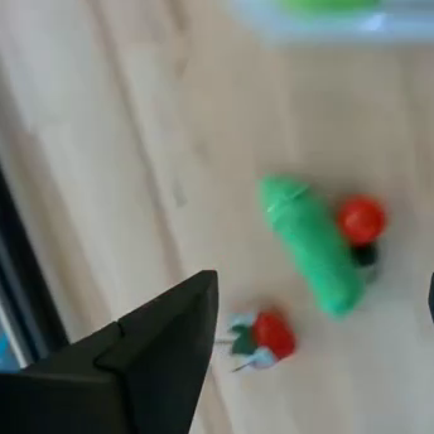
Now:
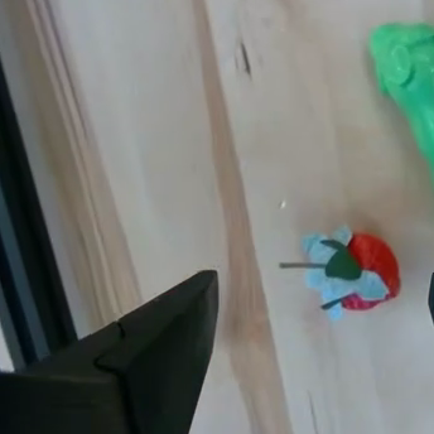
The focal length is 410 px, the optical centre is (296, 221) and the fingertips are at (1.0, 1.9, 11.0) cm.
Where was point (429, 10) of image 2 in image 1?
[305, 157]
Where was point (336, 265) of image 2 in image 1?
[238, 345]
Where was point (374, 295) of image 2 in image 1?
[266, 363]
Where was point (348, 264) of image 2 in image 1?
[246, 344]
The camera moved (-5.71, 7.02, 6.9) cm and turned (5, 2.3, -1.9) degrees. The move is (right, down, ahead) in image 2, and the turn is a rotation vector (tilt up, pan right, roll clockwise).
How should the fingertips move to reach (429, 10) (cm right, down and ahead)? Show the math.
Same point in image 1: (305, 157)
Lens distortion: small
Corrected for the turn = (305, 157) rotated by (-5, -2.3, 1.9) degrees = (290, 193)
Disparity in y = 193 - 10 = 183 px
Pixels from centre = 193 - 221 = -28 px
Depth = (focal length * move down - pixels from centre * move ahead) / disparity = (410 * 7.02 - (-28) * 6.9) / 183 = (2878.2 - (-193.2)) / 183 = 3071.4 / 183 = 16.8 cm
Right of the camera = (x - centre x) * depth / focal length = (429 - 296) * 16.8 / 410 = 5.4 cm
Down from the camera = (y - centre y) * depth / focal length = (10 - 221) * 16.8 / 410 = -8.6 cm
From the fingertips = (right, down, depth) - fingertips = (5.4, -8.6, 16.8) - (1.0, 1.9, 11.0) = (4.4, -10.5, 5.8) cm
Between the fingers? no
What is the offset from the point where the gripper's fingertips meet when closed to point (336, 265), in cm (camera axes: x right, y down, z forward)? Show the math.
Same point in image 1: (238, 345)
Lens distortion: small
Corrected for the turn = (238, 345) rotated by (-5, -2.3, 1.9) degrees = (214, 384)
Disparity in x = 214 - 336 = -122 px
Pixels from centre = 214 - 296 = -82 px
Depth = (focal length * move right - pixels from centre * move ahead) / disparity = (410 * (-5.71) - (-82) * 6.9) / (-122) = (-2341.1 - (-565.8)) / (-122) = -1775.3 / (-122) = 14.6 cm
Right of the camera = (x - centre x) * depth / focal length = (336 - 296) * 14.6 / 410 = 1.4 cm
Down from the camera = (y - centre y) * depth / focal length = (265 - 221) * 14.6 / 410 = 1.6 cm
From the fingertips = (right, down, depth) - fingertips = (1.4, 1.6, 14.6) - (1.0, 1.9, 11.0) = (0.4, -0.3, 3.6) cm
Between the fingers? no
